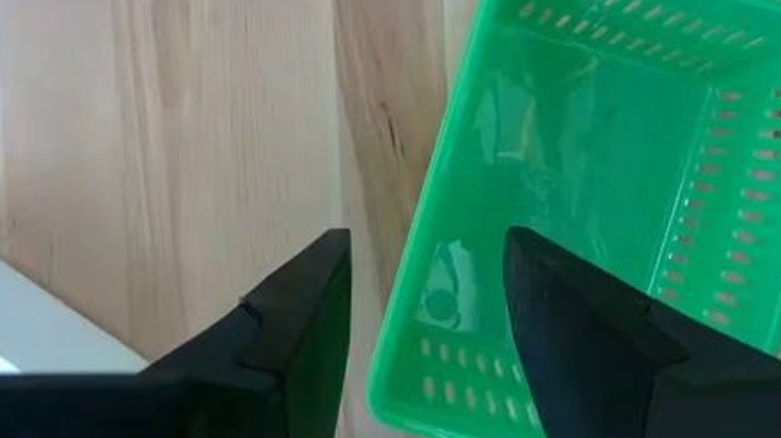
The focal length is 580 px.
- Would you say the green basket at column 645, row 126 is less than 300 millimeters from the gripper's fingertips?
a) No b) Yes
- b
